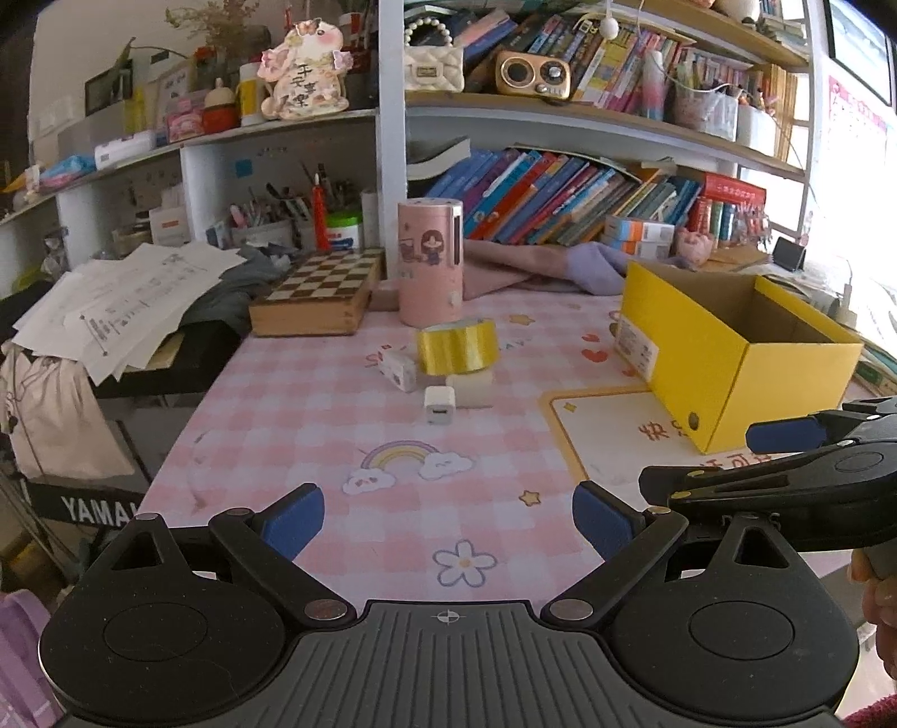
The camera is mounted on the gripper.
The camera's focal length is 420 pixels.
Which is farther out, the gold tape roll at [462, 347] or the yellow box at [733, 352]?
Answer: The gold tape roll lies farther out.
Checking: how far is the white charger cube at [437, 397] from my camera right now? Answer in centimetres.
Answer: About 36.4 cm from the camera.
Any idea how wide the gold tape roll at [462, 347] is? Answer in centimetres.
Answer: Best guess: 4.8 cm.
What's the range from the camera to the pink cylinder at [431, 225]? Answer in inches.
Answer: Its depth is about 18.3 in.
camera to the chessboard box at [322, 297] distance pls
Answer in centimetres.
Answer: 50.3 cm, roughly.
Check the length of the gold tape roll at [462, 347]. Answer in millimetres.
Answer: Somewhere around 80 mm.
